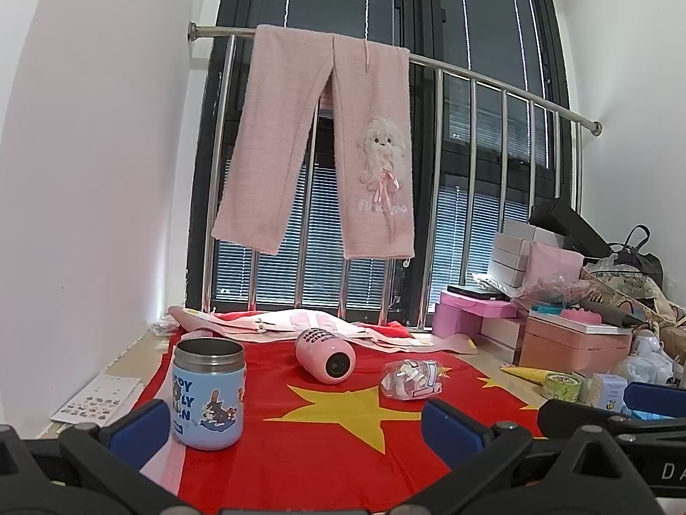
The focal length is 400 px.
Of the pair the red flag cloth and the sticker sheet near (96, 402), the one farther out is the sticker sheet.
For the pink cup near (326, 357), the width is 8.1 centimeters.
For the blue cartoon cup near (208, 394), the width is 8.0 centimeters.
